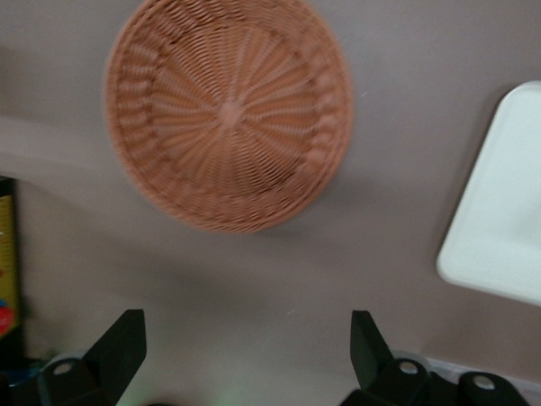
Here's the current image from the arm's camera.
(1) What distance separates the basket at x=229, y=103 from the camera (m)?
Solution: 0.440
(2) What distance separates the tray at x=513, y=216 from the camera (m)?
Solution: 0.445
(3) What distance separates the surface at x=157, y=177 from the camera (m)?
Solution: 0.456
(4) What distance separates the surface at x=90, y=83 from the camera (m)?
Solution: 0.472
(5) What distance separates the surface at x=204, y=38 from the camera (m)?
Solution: 0.426
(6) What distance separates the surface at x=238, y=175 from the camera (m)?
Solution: 0.463
